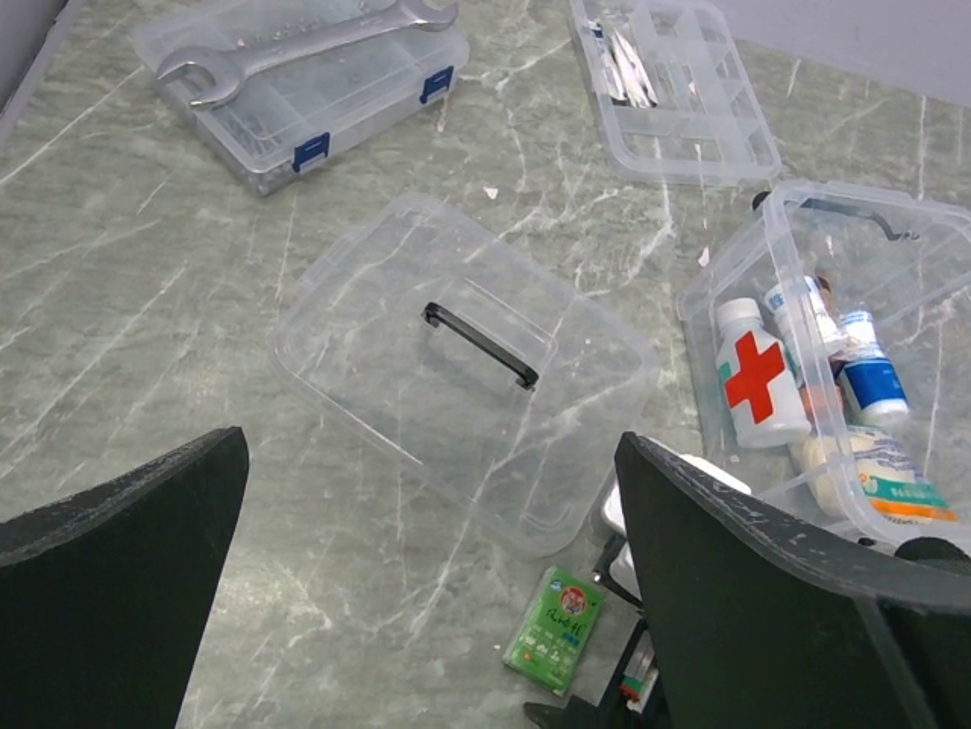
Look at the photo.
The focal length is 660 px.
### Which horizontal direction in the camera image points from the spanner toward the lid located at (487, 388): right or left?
right

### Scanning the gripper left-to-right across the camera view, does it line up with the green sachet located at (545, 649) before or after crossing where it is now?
after

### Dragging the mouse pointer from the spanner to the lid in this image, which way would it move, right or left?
right

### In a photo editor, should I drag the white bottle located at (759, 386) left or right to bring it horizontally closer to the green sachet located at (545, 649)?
left

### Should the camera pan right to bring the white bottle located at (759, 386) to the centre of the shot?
yes

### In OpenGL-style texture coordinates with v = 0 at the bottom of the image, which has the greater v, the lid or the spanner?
the spanner

